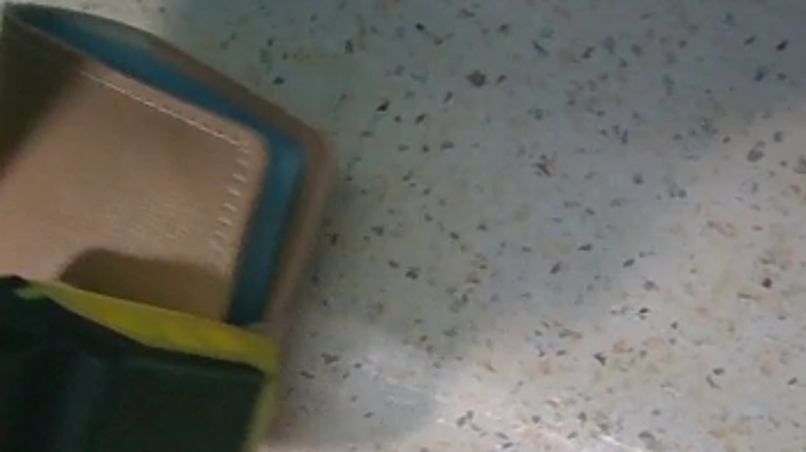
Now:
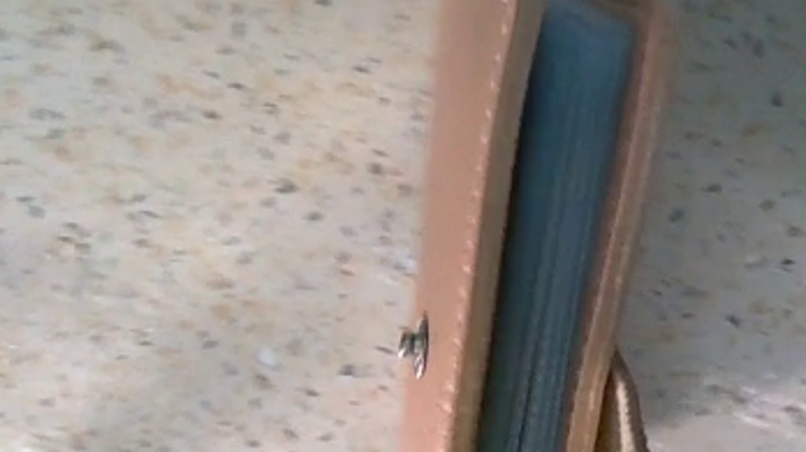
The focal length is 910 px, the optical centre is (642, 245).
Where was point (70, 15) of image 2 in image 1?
hidden
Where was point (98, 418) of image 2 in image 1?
hidden
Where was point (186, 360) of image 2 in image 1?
hidden
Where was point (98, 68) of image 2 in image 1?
hidden
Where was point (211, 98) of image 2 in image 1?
hidden
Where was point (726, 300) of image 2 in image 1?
[593, 340]
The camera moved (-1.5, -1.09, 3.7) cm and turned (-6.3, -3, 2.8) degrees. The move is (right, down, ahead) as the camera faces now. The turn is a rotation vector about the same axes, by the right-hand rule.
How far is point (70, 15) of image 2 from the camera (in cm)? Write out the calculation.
Same point in image 1: hidden, so can't triangulate
Depth by eye ≈ 18.1 cm
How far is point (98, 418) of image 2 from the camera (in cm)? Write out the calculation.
Same point in image 1: hidden, so can't triangulate
Depth by eye ≈ 20.6 cm
